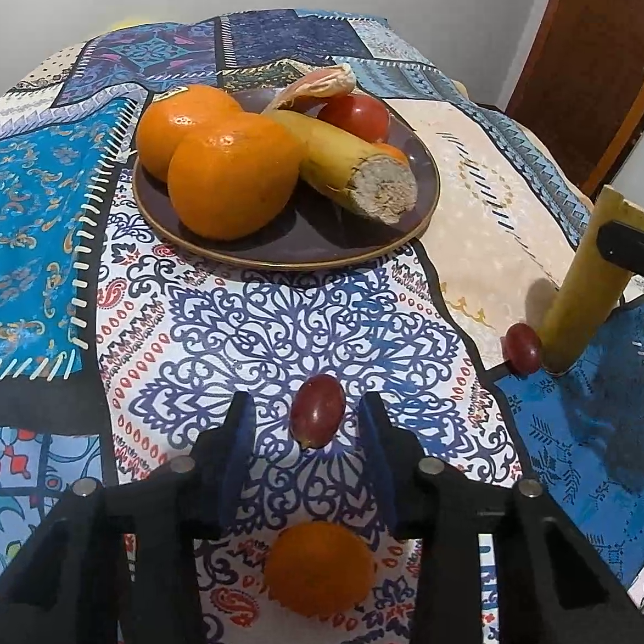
- Is the claim 'the red grape at (317, 412) is nearer the camera than the tomato at (357, 116)' true?
= yes
- Should the photographer's focus distance for the small orange at (318, 569) be set nearer or farther compared with that for the tomato at (357, 116)?
= nearer
- Reading the photo row by row from the bottom, which of the red grape at (317, 412) or the tomato at (357, 116) would you reach first?
= the red grape
